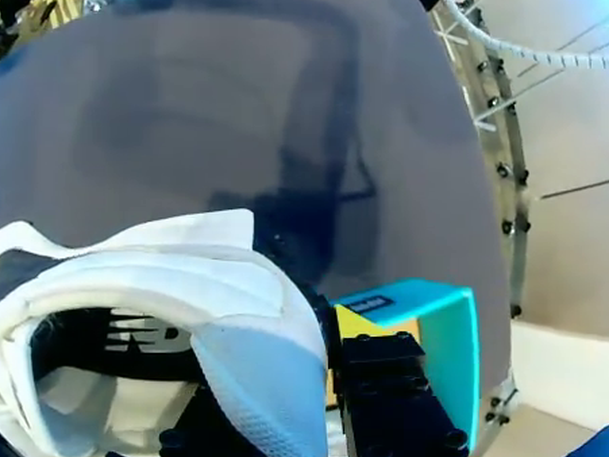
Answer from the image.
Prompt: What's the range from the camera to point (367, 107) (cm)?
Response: Roughly 43.9 cm from the viewpoint.

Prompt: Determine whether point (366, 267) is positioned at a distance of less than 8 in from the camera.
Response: No

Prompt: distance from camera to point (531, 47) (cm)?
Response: Depth: 107.8 cm.

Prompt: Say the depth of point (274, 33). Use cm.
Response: It's roughly 41.8 cm from the lens.

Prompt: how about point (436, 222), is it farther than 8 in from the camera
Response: Yes

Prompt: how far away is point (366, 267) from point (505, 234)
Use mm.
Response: I get 1445 mm.

